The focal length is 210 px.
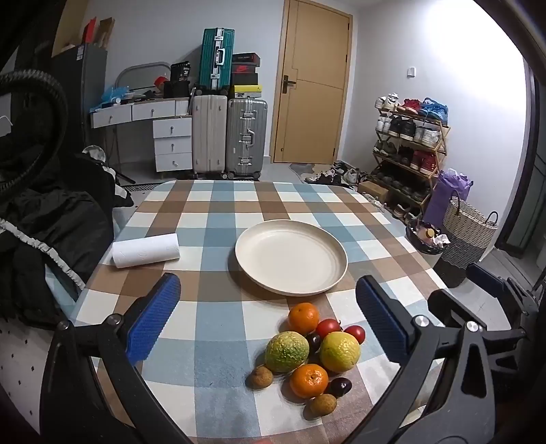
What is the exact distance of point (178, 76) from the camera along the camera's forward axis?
4.624 ft

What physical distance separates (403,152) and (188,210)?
6.104ft

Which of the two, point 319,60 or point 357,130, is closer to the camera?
point 319,60

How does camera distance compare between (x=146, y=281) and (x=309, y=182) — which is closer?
(x=146, y=281)

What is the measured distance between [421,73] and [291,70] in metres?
1.49

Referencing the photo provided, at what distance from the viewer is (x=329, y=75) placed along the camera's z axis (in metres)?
2.20

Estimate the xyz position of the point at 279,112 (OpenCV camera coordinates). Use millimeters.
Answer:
(144, -1221, 2310)

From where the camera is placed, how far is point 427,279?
1.108ft

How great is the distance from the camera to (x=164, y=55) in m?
1.55

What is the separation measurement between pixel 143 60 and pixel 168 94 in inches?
28.74

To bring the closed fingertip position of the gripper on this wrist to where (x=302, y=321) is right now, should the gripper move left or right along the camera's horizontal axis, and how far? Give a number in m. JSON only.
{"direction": "right", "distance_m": 0.043}

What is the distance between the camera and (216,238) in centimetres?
41.4

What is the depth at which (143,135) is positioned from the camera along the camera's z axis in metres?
1.91

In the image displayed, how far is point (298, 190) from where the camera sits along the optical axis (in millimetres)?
670

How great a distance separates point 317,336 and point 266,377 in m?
0.08

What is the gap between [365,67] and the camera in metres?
2.00

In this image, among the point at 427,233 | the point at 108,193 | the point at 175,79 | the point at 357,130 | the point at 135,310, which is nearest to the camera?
the point at 135,310

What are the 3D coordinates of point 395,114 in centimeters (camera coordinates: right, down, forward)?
(115.1, -89.4, 147.5)

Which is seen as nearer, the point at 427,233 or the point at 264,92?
the point at 427,233

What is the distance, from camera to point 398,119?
1.41 metres

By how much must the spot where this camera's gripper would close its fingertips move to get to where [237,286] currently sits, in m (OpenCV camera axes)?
(-0.046, 0.078, 0.182)

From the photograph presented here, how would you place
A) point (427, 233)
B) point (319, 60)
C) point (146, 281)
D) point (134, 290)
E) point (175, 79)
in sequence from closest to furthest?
1. point (134, 290)
2. point (146, 281)
3. point (427, 233)
4. point (175, 79)
5. point (319, 60)

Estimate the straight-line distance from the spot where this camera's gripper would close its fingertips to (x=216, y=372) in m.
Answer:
0.17

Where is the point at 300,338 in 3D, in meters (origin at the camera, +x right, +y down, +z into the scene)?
(0.036, 0.137, 0.200)

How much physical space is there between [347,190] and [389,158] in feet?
4.25

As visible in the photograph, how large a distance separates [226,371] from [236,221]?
0.33 m

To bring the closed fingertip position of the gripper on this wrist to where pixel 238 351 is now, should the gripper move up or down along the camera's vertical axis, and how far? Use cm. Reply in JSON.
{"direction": "down", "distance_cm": 13.3}
